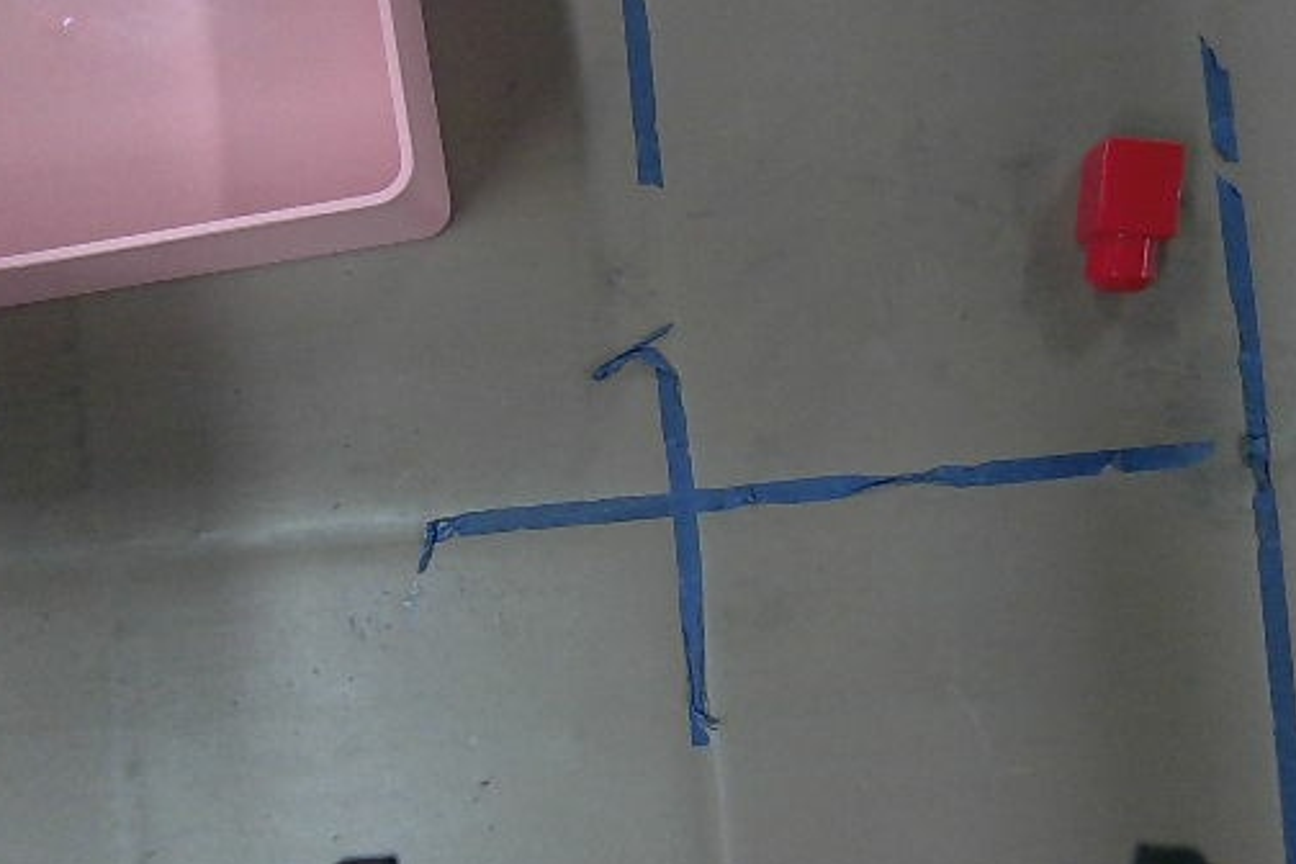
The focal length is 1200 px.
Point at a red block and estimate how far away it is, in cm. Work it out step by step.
Location: (1127, 212)
Edges: (1120, 291), (1137, 138)
Size in the image = √((1137 − 1120)² + (291 − 138)²) = 154 px
Actual size ≈ 5.9 cm
Distance from the camera = focal length × actual size ÷ size in the image = 1200 × 5.9 ÷ 154 = 46.0 cm
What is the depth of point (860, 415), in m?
0.500
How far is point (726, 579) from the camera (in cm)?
50.2
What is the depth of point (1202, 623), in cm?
49.3
